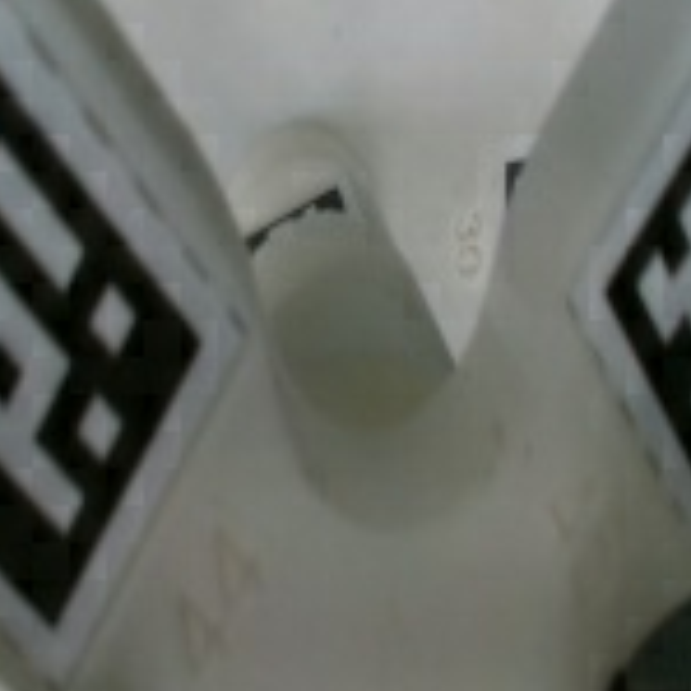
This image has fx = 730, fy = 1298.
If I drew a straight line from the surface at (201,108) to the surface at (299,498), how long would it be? My estimate is 12.1 cm.
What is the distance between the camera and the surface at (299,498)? It's roughly 6.5 cm from the lens.
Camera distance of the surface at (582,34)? 18.4 cm, roughly.
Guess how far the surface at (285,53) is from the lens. Maybe 17.5 cm.
